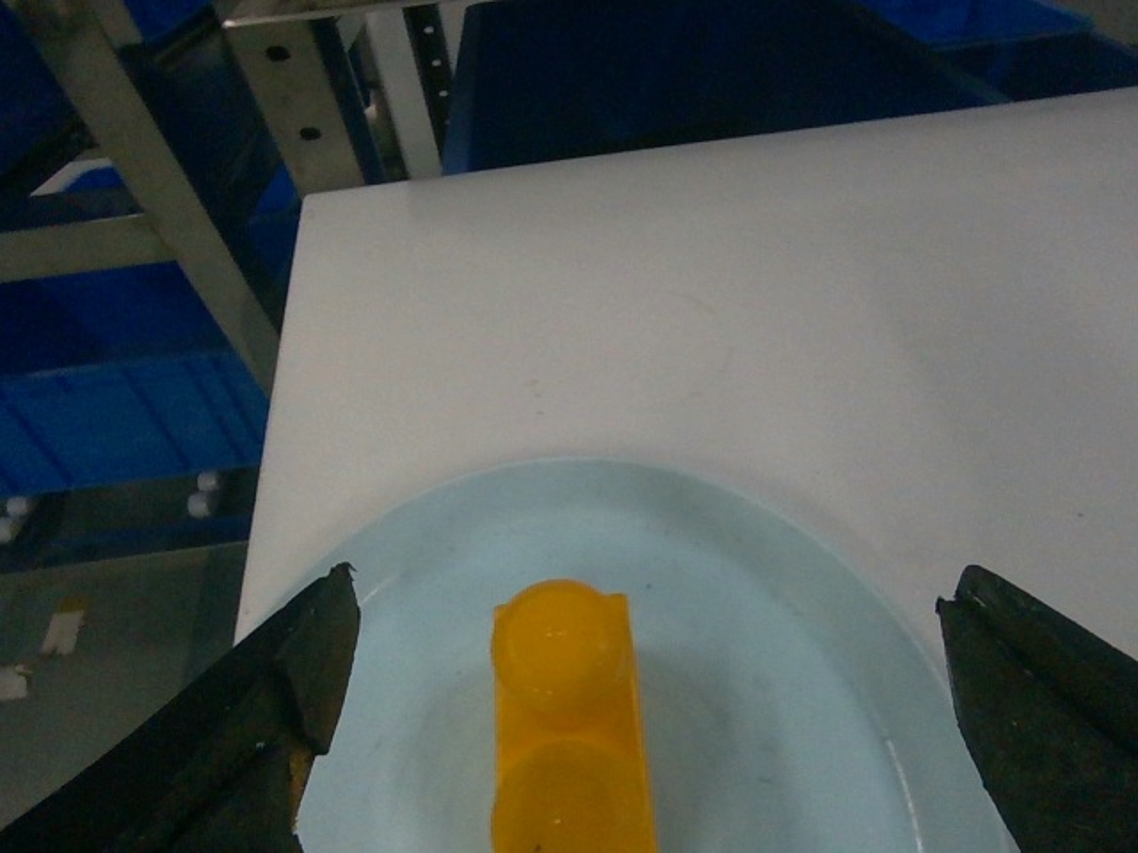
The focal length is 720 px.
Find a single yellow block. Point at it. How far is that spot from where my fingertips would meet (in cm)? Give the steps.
Where the fingertips would meet: at (644, 604), depth: about 10.0 cm
Single yellow block: at (566, 720), depth: about 13.5 cm
Ahead = object depth - fingertip depth = 13.5 - 10.0 = 3.5 cm
Right of the fingertips: about -1.2 cm
Down from the fingertips: about 3.0 cm
Straight-line distance = sqrt(ahead^2 + right^2 + down^2) = sqrt(3.5^2 + (-1.2)^2 + 3.0^2) = 4.8 cm
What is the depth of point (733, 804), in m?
0.171
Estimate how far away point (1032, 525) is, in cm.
21.4
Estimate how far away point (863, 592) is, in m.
0.188
